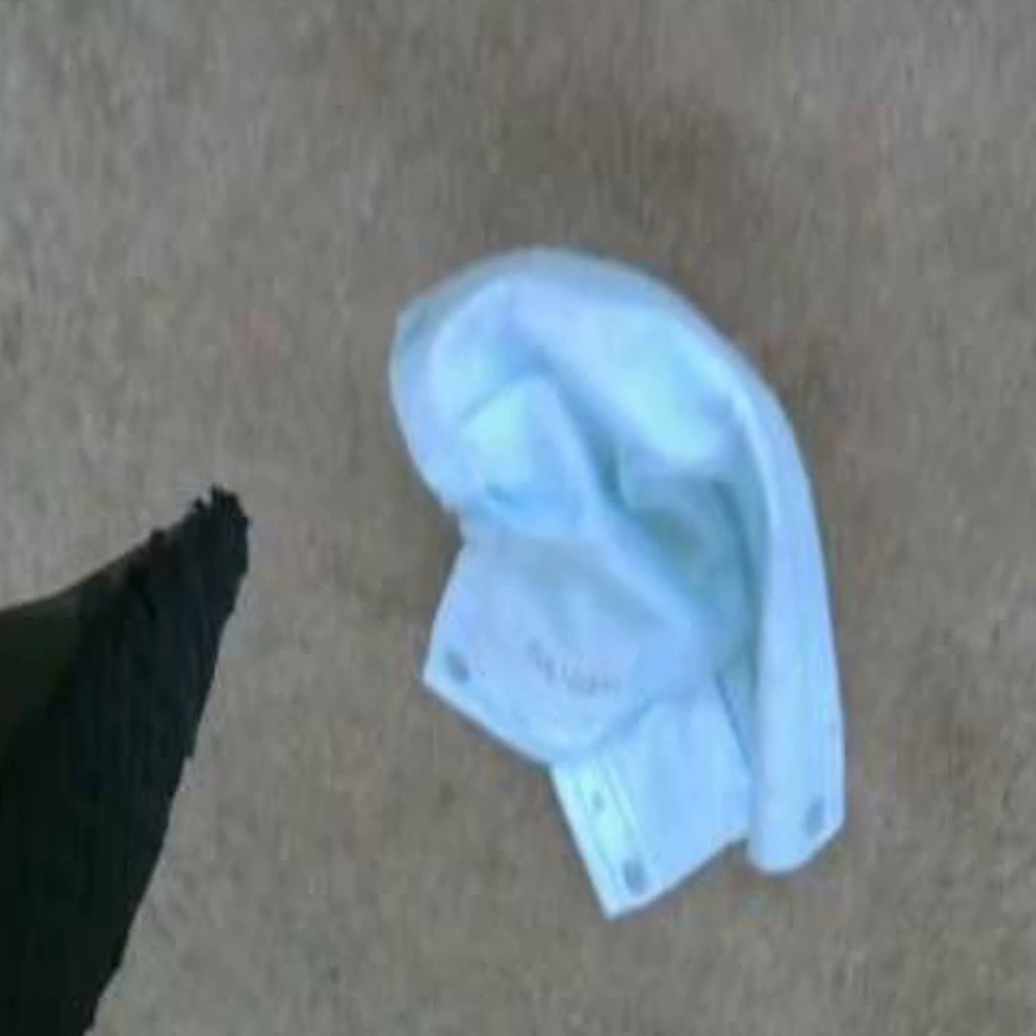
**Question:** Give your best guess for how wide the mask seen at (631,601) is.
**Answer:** 8.5 centimetres

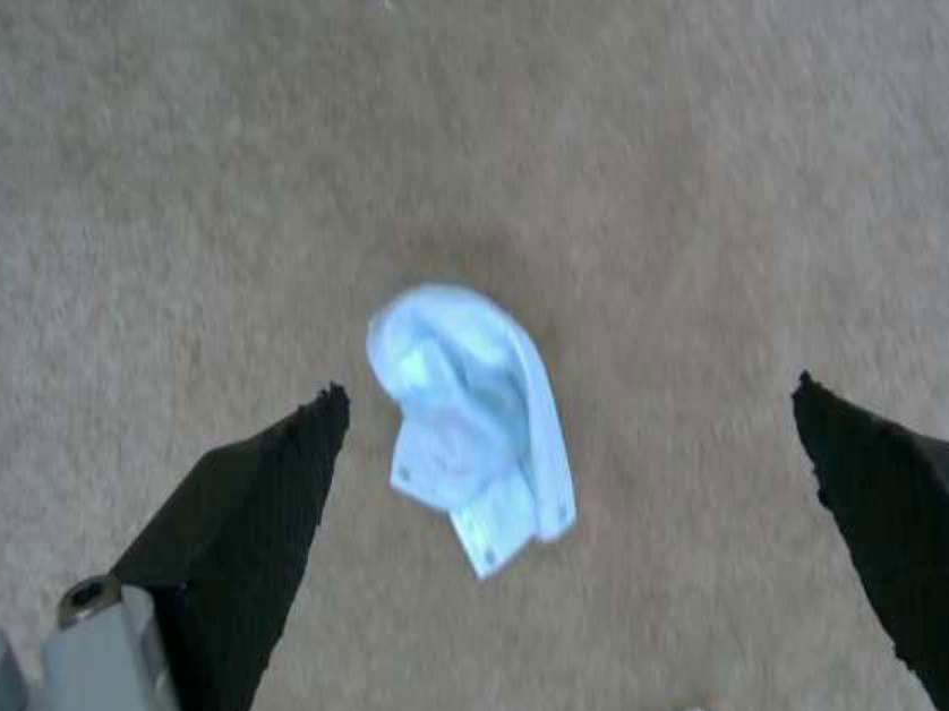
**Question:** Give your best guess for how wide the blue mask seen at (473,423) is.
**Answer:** 8.6 centimetres

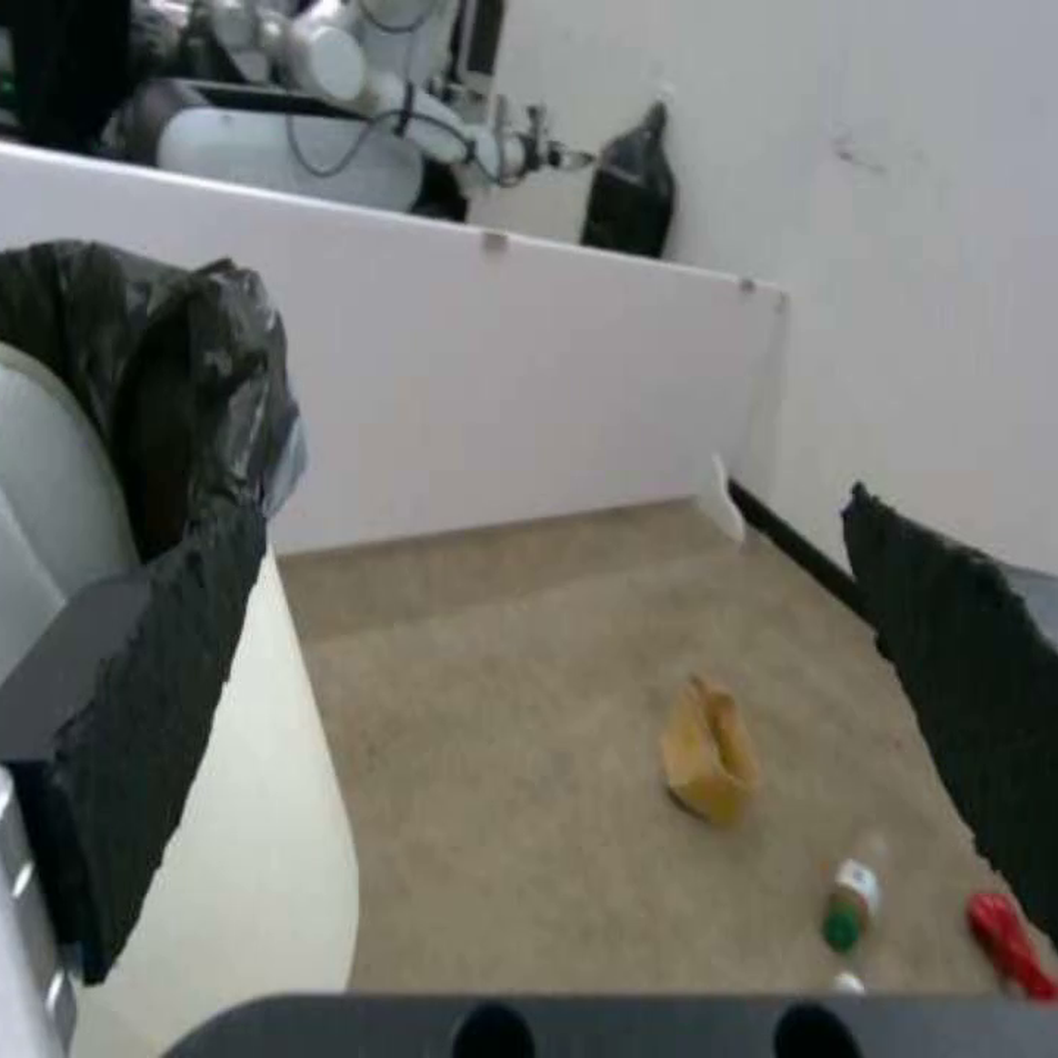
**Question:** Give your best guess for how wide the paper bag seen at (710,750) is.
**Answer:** 14.1 centimetres

